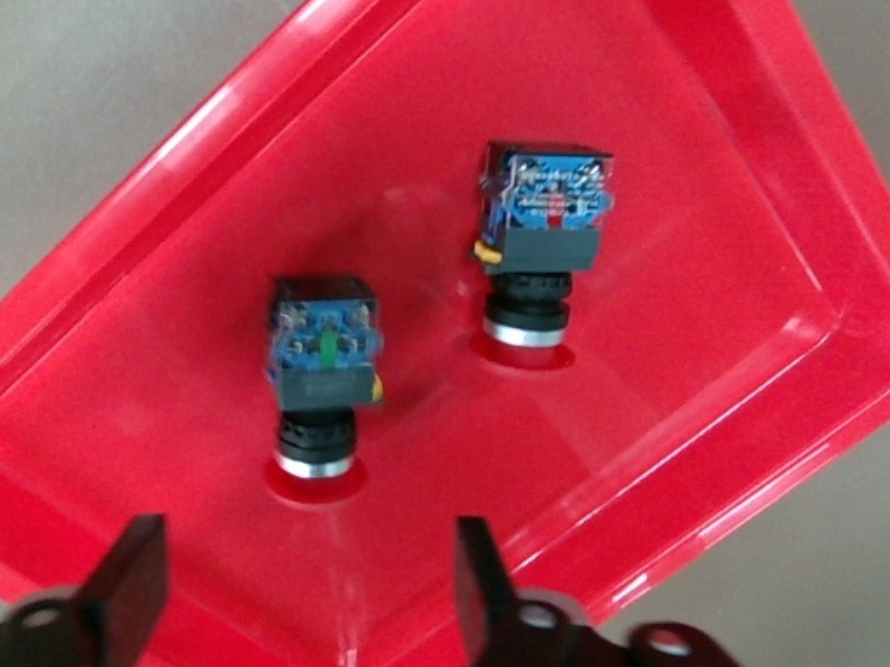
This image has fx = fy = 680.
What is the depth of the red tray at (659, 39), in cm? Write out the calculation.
Physical span: about 31.7 cm
Edge pixels: (148, 649), (796, 18)
Span in pixels = sqrt((796 - 148)^2 + (649 - 18)^2) = 904 px
Depth = focal length * physical span / span in pixels = 680 * 31.7 / 904 = 23.8 cm
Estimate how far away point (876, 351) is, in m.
0.272
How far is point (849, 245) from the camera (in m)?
0.244
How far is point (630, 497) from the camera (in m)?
0.300
